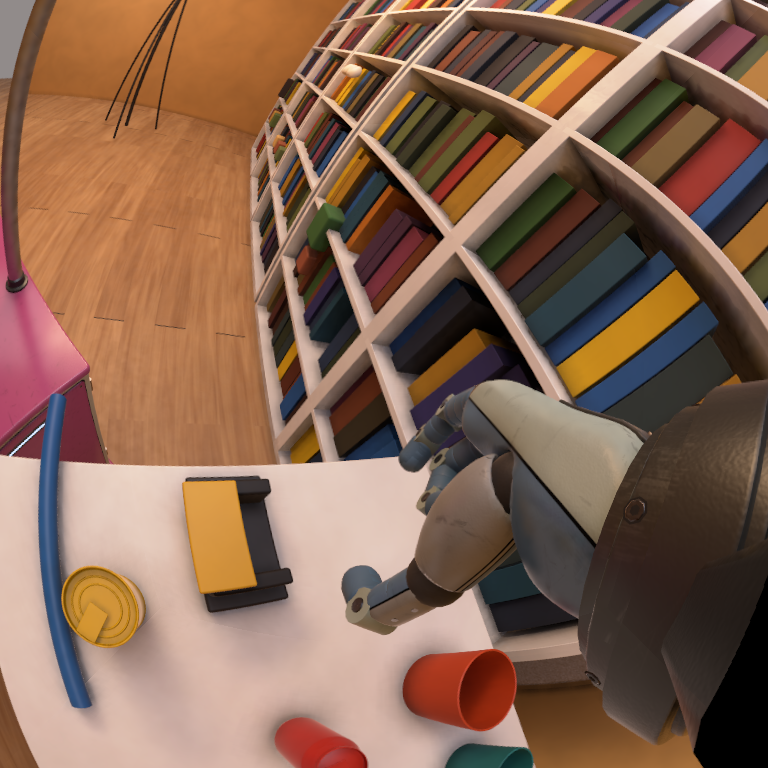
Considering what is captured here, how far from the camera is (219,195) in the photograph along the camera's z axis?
1889 mm

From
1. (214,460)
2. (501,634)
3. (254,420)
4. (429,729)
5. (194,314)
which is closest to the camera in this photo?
(429,729)

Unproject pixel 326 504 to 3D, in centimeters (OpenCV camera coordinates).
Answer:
(-6.5, 13.7, 35.6)

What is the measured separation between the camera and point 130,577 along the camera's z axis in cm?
18.9

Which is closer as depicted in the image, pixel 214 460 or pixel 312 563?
pixel 312 563

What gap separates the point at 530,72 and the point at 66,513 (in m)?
1.10

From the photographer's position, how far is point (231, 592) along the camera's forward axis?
206 millimetres

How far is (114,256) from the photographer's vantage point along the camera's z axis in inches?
44.36

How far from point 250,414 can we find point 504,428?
1.25 meters

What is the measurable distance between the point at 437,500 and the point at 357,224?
1.01 m

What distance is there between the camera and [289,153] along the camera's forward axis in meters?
1.57

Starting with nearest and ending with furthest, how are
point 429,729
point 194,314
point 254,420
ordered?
point 429,729 → point 254,420 → point 194,314

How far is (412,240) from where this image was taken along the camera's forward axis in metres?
0.75

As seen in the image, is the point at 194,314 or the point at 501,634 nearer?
the point at 501,634

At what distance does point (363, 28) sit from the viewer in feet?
4.00

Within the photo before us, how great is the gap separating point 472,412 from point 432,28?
1.57 m

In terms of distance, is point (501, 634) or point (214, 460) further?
point (214, 460)

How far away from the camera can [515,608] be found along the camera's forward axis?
471 millimetres

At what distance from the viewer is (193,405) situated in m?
1.07

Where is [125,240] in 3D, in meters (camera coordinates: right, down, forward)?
(-1.314, -0.730, 1.209)

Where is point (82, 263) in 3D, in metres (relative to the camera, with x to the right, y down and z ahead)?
(-1.376, -0.550, 0.991)

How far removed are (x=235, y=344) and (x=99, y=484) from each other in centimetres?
121.7

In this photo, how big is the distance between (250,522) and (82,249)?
168.7 cm
